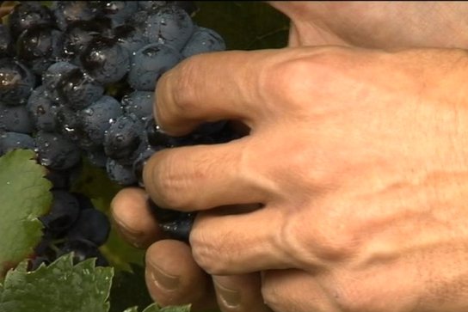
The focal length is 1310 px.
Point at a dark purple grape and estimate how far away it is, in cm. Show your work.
Location: (97, 121)
Edge pixels: (83, 147), (112, 97)
Apparent size = √((112 - 83)² + (147 - 97)²) = 58 px
Real size ≈ 1.5 cm
Depth = focal length × real size / apparent size = 1310 × 1.5 / 58 = 33.9 cm
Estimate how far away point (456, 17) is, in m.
0.456
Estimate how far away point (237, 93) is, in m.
0.342
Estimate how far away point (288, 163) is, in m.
0.338
